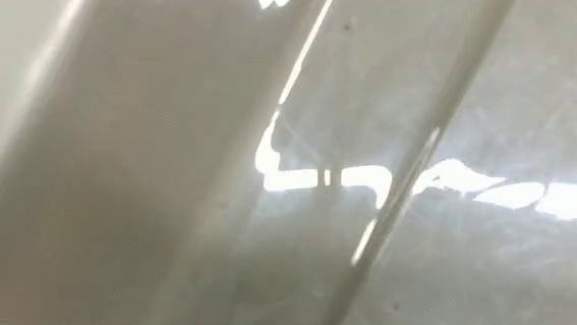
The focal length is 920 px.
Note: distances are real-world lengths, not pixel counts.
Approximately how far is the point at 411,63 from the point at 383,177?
0.02 m

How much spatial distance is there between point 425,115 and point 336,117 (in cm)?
1.8

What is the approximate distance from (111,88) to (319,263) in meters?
0.05

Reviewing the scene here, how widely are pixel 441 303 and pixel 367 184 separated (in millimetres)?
28

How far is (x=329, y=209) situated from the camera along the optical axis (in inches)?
7.15

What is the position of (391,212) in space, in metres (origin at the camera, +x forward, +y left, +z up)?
(0.182, -0.020, -0.010)

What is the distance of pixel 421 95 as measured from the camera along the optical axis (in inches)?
7.25

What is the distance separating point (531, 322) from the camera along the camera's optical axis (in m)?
0.18

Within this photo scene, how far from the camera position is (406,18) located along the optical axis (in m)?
0.18

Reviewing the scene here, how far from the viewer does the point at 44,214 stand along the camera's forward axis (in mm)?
178

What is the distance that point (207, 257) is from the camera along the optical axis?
0.589 feet

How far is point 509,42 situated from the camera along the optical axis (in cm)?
18.6

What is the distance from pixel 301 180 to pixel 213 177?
17mm

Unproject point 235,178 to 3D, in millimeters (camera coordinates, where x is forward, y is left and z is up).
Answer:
(181, 10, -3)

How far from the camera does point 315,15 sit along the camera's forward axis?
0.18 metres

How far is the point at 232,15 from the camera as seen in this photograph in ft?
0.60

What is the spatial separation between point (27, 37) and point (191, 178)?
41 millimetres

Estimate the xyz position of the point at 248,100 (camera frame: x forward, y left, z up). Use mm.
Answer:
(182, 8, 12)
